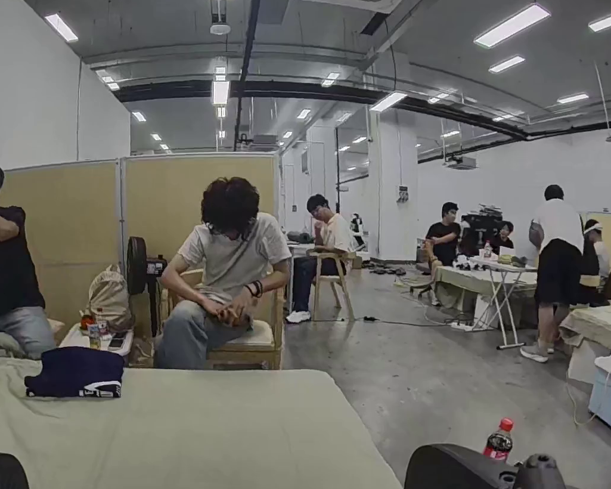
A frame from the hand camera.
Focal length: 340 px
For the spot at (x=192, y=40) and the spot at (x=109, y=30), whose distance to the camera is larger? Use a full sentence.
Depth comparison of the spot at (x=192, y=40) and the spot at (x=109, y=30): the farther is the spot at (x=192, y=40).
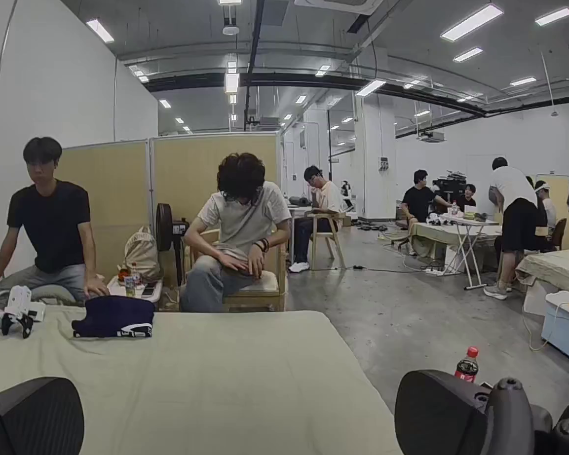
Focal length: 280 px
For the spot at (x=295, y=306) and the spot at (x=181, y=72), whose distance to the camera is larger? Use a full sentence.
Depth comparison of the spot at (x=295, y=306) and the spot at (x=181, y=72): the farther is the spot at (x=181, y=72).
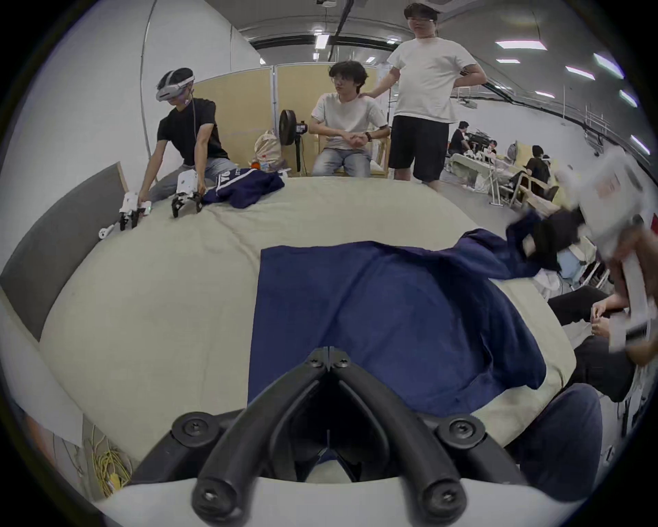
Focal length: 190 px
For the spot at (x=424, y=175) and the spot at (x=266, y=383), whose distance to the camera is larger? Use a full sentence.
Depth comparison of the spot at (x=424, y=175) and the spot at (x=266, y=383): the farther is the spot at (x=424, y=175).
